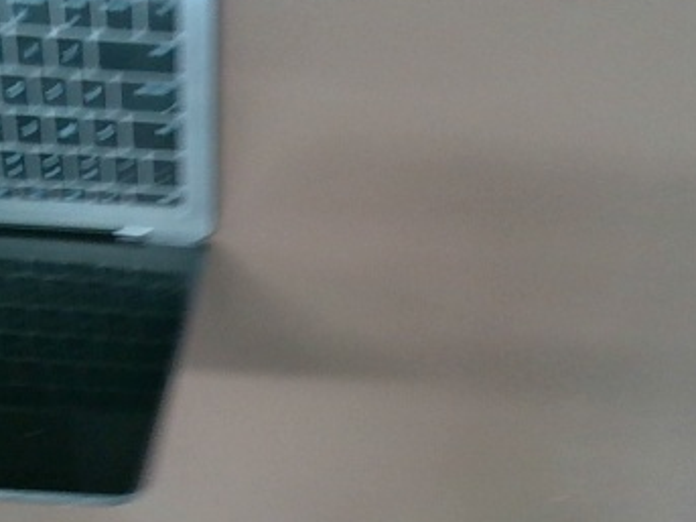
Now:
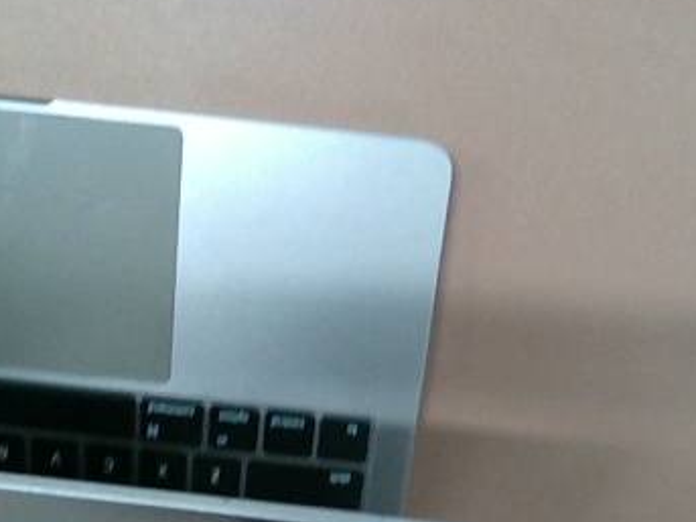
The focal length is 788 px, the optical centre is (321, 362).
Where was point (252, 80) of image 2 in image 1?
out of view
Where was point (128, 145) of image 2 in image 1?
out of view
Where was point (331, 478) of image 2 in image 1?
[152, 52]
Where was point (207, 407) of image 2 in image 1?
out of view
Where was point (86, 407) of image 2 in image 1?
out of view
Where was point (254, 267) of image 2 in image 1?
out of view
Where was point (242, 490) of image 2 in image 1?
[86, 65]
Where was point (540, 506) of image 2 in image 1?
[314, 73]
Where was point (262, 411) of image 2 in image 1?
out of view
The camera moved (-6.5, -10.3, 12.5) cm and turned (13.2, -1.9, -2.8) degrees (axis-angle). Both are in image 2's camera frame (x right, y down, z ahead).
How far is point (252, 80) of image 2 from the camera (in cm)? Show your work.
In image 1: out of view, so can't triangulate
Depth by eye ≈ 24.9 cm
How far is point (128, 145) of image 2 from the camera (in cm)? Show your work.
In image 1: out of view, so can't triangulate
Depth by eye ≈ 24.6 cm
